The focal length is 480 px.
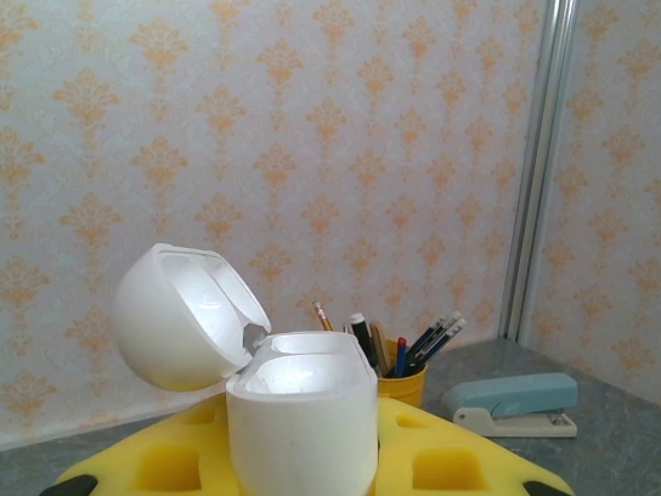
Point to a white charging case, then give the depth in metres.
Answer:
(303, 443), 0.058 metres

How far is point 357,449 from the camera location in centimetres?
6.2

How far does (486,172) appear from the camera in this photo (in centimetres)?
80.2

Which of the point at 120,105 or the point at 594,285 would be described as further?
the point at 594,285

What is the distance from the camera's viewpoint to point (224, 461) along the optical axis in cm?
6.6

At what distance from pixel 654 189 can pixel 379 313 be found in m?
0.432

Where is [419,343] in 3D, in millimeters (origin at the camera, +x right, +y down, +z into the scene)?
(86, 92, 468)

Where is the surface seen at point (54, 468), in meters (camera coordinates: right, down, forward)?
(-0.262, 0.210, 0.435)

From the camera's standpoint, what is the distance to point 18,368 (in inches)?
18.91

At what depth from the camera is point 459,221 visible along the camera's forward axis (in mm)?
793

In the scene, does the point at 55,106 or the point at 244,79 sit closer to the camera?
the point at 55,106

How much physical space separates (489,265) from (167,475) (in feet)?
2.764

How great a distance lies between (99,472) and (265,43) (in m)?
0.564

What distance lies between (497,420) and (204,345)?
22.51 inches

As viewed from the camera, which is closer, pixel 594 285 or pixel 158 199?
pixel 158 199

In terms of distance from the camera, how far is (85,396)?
523 millimetres

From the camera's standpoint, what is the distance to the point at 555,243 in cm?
83.4

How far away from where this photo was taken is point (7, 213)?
44.9 centimetres
